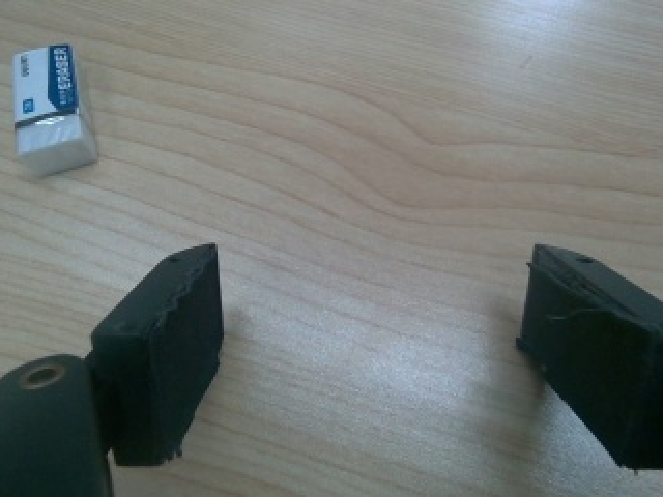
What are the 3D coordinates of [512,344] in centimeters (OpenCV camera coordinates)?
(4.3, 2.3, 10.6)

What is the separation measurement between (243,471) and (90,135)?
0.332 ft

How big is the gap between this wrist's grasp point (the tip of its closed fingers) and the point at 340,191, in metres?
0.03

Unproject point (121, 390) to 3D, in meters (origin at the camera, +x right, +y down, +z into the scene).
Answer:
(-0.030, 0.020, 0.064)

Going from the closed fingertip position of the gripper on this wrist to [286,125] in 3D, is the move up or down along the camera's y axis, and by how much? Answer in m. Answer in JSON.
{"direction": "up", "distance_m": 0.044}

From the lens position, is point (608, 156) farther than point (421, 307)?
Yes

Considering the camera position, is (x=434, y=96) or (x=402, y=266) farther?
(x=434, y=96)

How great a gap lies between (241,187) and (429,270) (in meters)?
0.06

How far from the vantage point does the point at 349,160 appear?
13.2 cm

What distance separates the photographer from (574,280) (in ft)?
0.25

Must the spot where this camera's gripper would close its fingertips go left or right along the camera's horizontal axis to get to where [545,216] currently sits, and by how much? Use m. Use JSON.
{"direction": "right", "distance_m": 0.049}

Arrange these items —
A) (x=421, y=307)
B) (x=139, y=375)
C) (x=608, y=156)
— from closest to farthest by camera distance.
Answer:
1. (x=139, y=375)
2. (x=421, y=307)
3. (x=608, y=156)

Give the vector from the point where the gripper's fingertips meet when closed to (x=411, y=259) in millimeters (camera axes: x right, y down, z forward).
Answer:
(11, -3, 4)

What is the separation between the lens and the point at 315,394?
100mm

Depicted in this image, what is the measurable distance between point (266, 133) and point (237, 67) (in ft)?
0.10

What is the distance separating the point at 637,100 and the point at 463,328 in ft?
0.33

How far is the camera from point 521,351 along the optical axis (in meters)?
0.10

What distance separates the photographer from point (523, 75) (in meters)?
0.15

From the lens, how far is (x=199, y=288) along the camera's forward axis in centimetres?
8.0

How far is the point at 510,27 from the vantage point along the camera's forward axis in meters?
0.16

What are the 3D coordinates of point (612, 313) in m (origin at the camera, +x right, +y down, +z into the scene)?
(0.042, 0.010, 0.066)

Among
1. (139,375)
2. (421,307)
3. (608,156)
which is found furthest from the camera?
(608,156)

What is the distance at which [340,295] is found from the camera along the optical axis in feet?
0.37

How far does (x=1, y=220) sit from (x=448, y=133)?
130mm

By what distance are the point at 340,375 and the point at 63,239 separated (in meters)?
0.08

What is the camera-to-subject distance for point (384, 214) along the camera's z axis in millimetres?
123

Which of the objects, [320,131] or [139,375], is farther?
[320,131]
